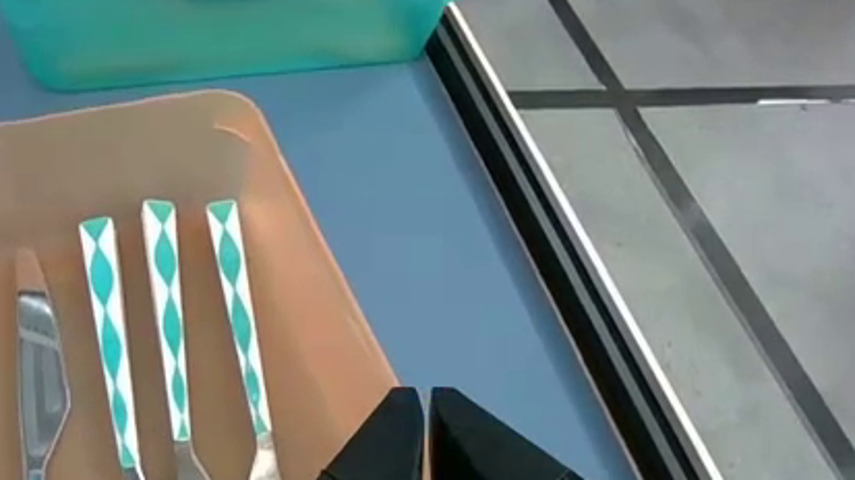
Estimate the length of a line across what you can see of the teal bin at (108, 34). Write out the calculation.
Physical size: about 23.2 cm
Opposite edges: (3, 15), (439, 15)
Size in the image = 439 - 3 = 436 px
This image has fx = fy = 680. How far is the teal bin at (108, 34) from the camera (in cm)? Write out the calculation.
Depth = focal length * physical size / size in the image = 680 * 23.2 / 436 = 36.2 cm
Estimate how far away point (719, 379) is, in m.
1.383
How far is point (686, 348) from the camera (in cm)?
140.6
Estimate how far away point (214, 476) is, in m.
0.272
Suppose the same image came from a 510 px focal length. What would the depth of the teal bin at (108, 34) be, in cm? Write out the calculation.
Depth = focal length * physical size / size in the image = 510 * 23.2 / 436 = 27.1 cm
